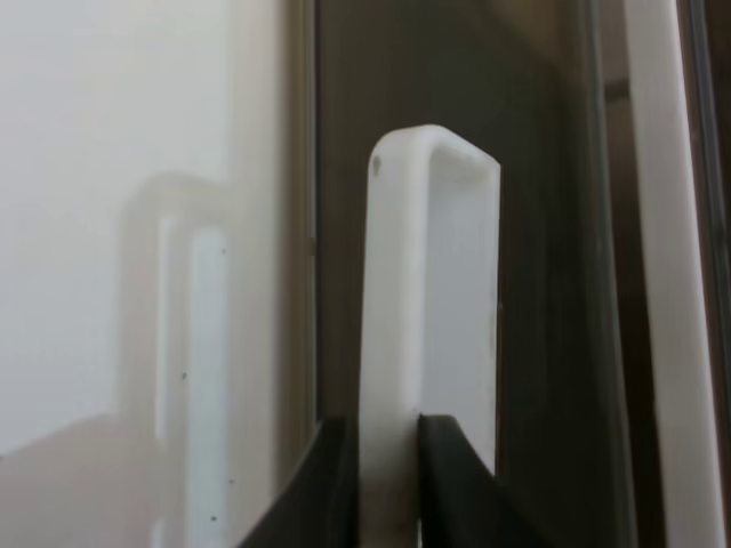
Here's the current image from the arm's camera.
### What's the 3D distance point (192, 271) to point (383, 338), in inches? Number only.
3.3

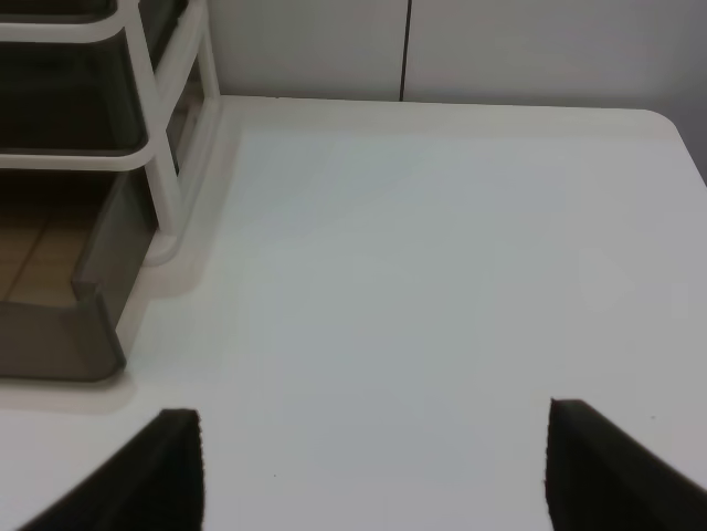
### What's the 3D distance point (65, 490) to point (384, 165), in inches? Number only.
20.4

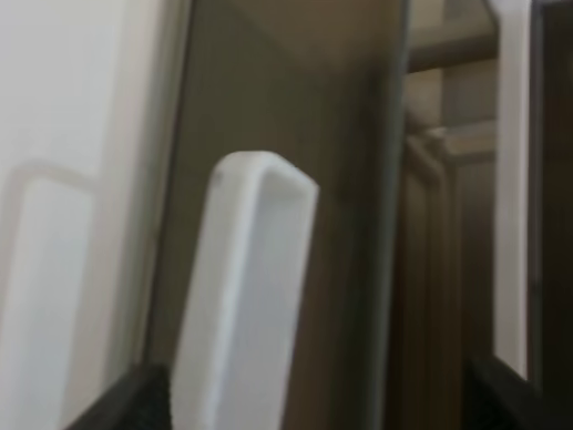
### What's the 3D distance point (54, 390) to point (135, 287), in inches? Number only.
1.8

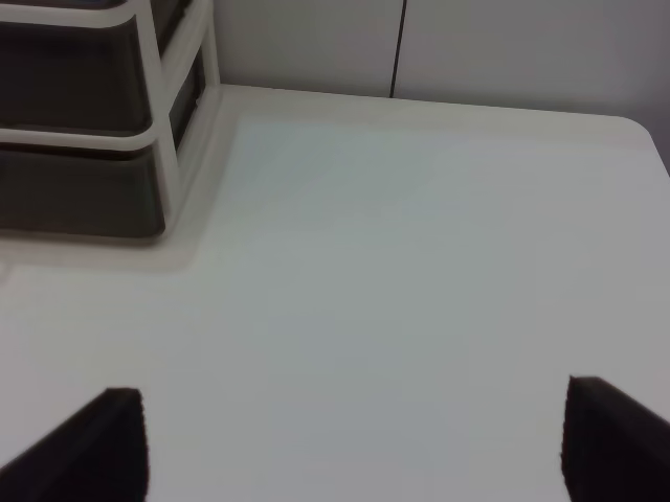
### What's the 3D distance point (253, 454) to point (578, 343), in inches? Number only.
9.4

